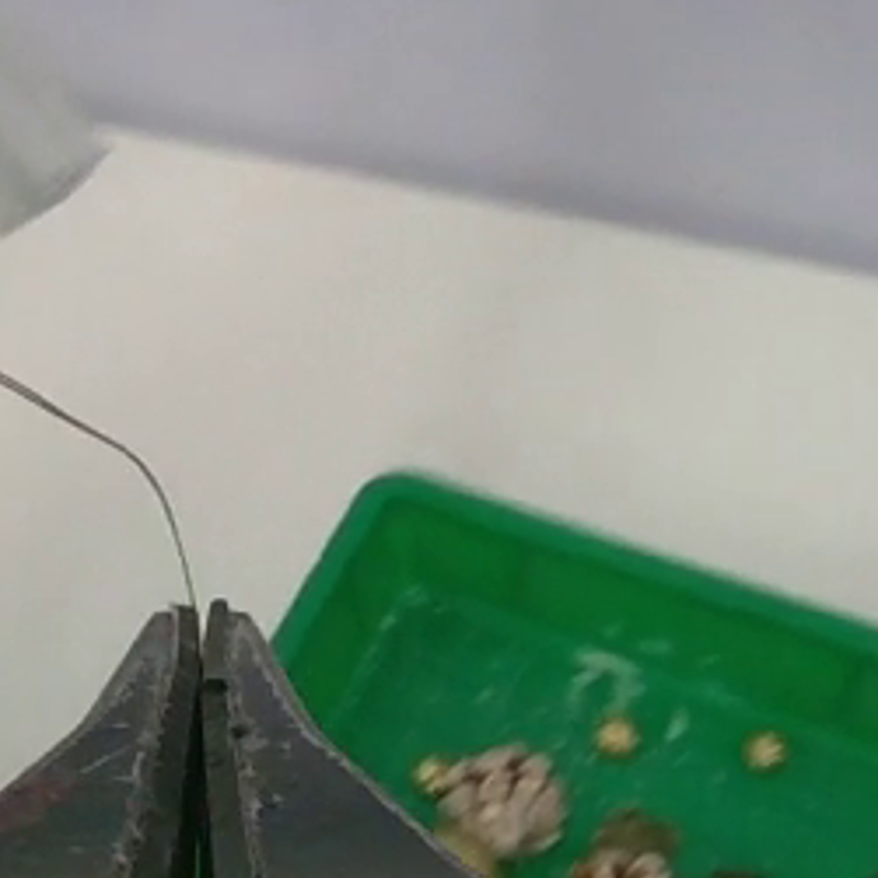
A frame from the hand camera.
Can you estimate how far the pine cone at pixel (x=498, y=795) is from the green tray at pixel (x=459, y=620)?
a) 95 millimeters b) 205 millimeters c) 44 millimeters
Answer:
a
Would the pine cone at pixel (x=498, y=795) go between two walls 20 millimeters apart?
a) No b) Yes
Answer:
a
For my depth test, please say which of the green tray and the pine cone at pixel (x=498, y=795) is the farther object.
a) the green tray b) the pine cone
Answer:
a
